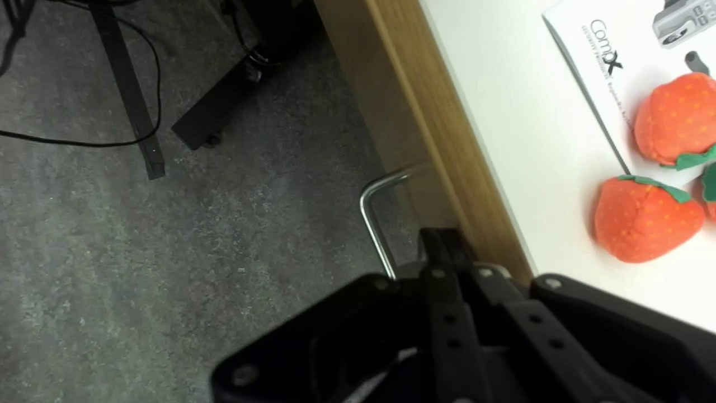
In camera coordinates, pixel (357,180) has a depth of 97.5 centimeters.
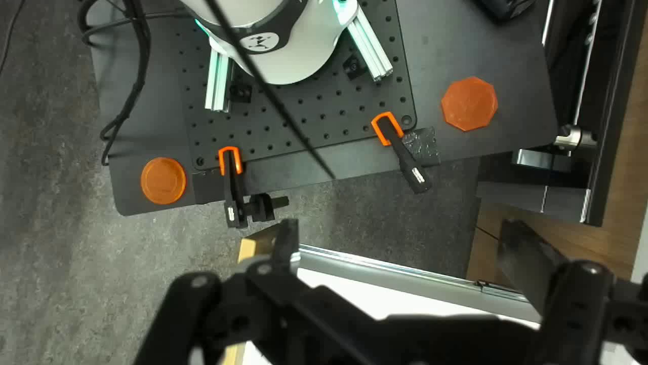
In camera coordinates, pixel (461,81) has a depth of 45.4 centimeters.
